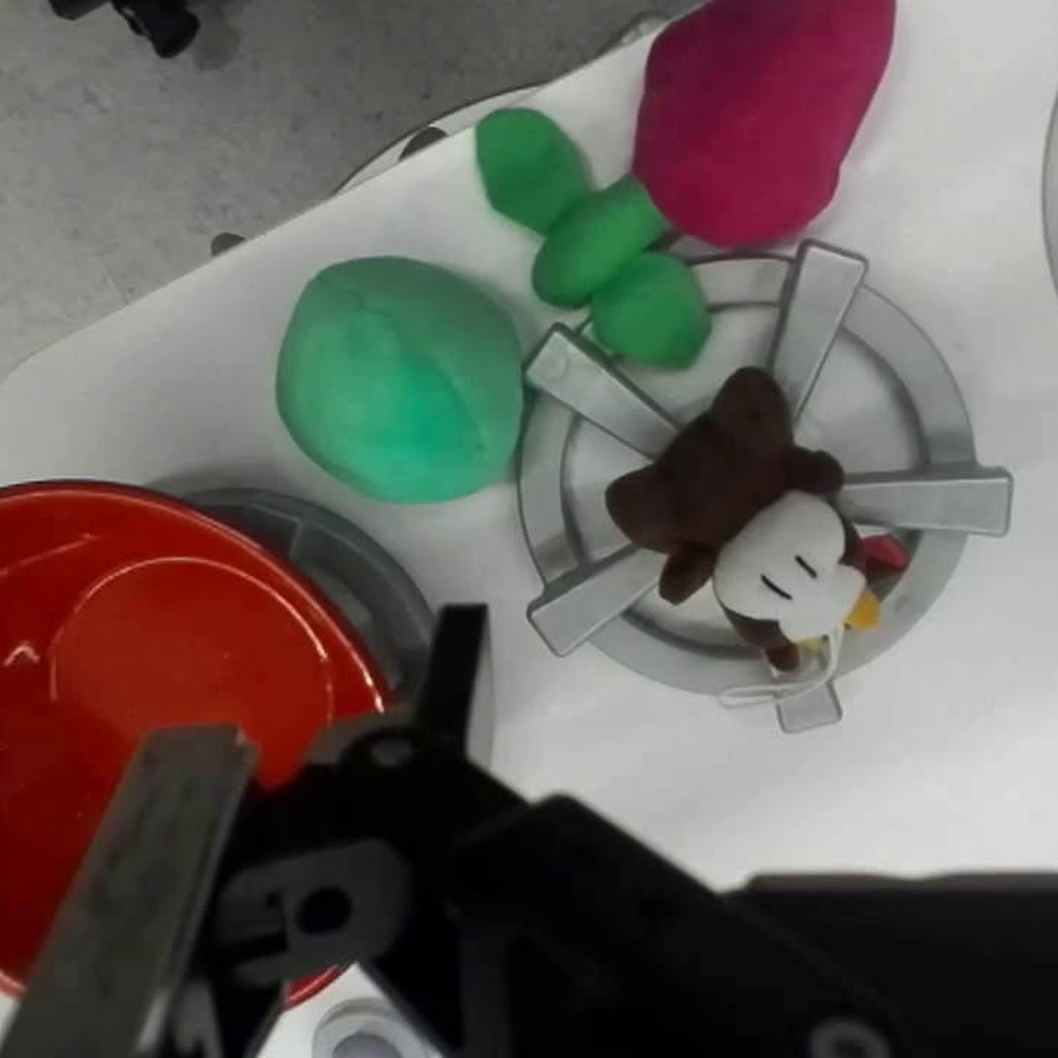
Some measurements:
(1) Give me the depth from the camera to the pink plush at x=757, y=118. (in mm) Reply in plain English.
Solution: Close to 262 millimetres.
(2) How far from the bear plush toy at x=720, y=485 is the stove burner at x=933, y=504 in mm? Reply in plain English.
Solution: Roughly 65 millimetres in a straight line.
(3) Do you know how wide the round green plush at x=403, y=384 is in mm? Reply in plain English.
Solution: About 66 millimetres, judging by the image.
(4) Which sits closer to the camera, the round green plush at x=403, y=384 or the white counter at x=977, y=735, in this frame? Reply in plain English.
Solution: It's the round green plush.
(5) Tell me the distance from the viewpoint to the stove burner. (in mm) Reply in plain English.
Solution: 302 millimetres, roughly.
